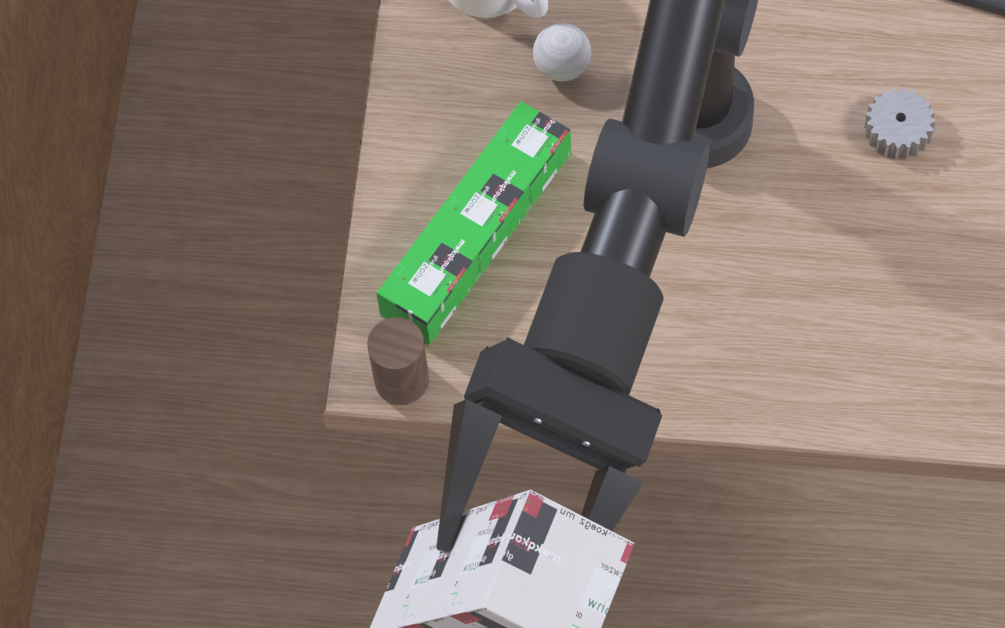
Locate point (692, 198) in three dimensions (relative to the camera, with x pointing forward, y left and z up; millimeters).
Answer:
(1874, -118, 72)

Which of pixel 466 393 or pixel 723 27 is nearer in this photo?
pixel 466 393

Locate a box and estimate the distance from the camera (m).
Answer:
(476, 220), 2.138 m

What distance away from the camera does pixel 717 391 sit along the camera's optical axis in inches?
83.41

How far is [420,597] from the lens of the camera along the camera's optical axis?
1814mm

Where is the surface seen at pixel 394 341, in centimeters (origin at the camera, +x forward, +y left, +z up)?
(207.4, 7.4, -1.9)

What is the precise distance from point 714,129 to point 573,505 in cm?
78.0

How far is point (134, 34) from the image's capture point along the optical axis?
3107mm

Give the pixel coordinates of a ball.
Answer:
(561, 52)

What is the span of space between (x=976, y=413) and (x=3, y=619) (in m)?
1.031

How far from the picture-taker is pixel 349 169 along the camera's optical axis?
303.3 cm

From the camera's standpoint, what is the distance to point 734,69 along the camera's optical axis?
218.6 cm

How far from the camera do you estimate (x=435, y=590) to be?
5.882 feet

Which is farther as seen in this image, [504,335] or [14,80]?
[14,80]

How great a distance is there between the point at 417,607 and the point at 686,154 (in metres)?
0.326

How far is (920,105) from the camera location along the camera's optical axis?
2.185m

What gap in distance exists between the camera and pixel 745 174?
2189mm

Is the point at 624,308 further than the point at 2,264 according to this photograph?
No

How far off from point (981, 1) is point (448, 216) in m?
0.433
